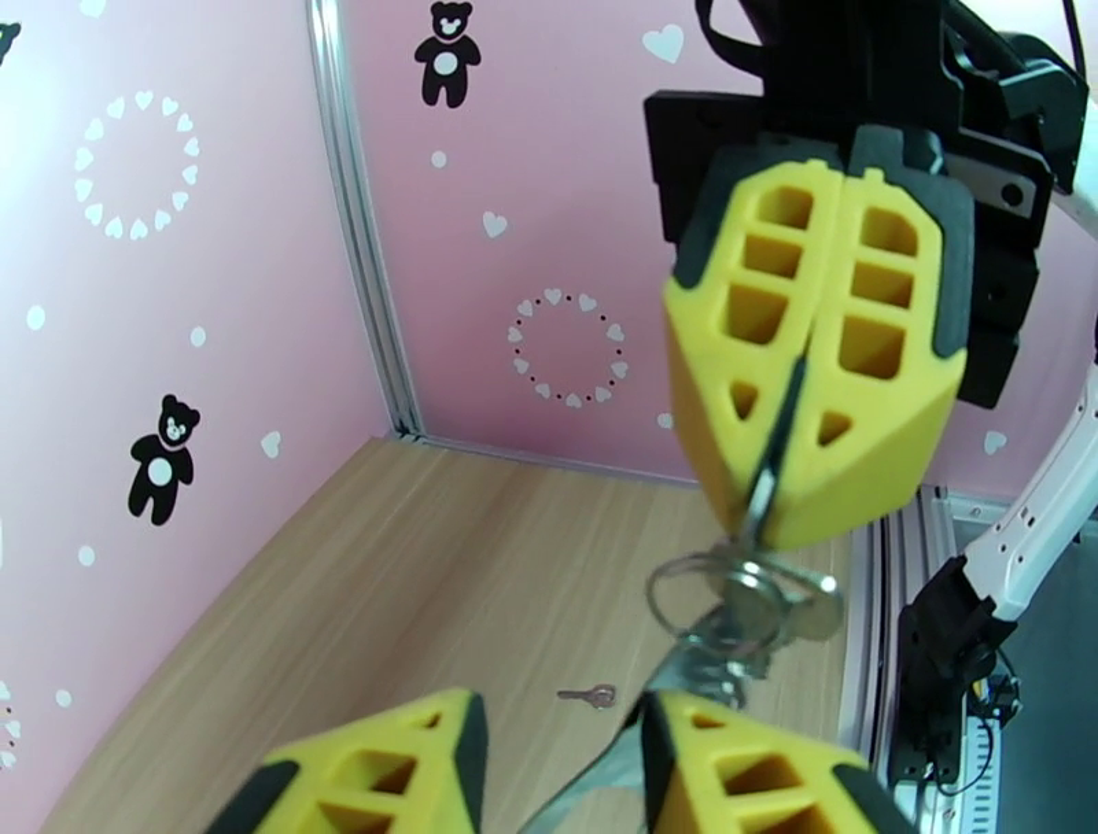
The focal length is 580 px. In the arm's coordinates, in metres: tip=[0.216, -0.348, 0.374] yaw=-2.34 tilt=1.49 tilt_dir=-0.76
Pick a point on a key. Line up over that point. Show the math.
Key: at (600, 696)
Where the gripper would land: below the picture
Offset right in the picture ≈ -0.009 m
Offset up in the picture ≈ 0.218 m
Picture right, in the arm's axes = (cos(yaw), sin(yaw)) = (cos(-2.34), sin(-2.34)) = (-0.696, -0.718)
Picture up, in the arm's axes = (-sin(yaw), cos(yaw)) = (0.718, -0.696)
Move = offset right · picture right + offset up · picture up = -0.009 · (-0.696, -0.718) + 0.218 · (0.718, -0.696) = (0.163, -0.145) m
New position = tip + move = (0.216, -0.348) + (0.163, -0.145) = (0.379, -0.493) m
Distance to move = √(0.163² + (-0.145)²) = 0.218 m
Lined up to begin with (within 0.02 m)? 0.218 ≥ 0.02, so no
